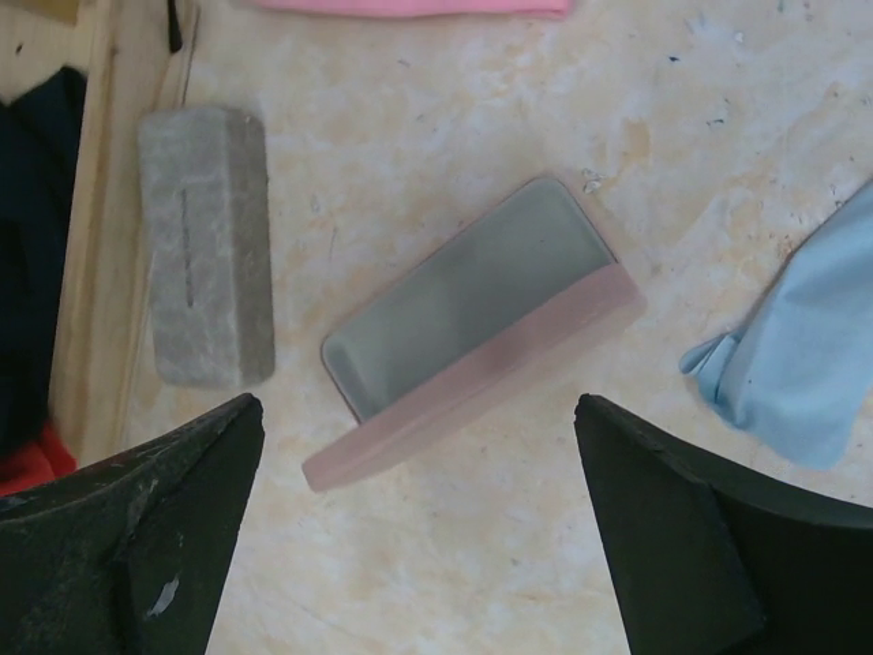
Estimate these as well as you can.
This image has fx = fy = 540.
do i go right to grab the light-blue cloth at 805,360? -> Yep.
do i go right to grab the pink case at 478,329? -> Yep.
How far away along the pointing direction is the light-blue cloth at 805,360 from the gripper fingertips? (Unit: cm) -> I'd say 5.3 centimeters.
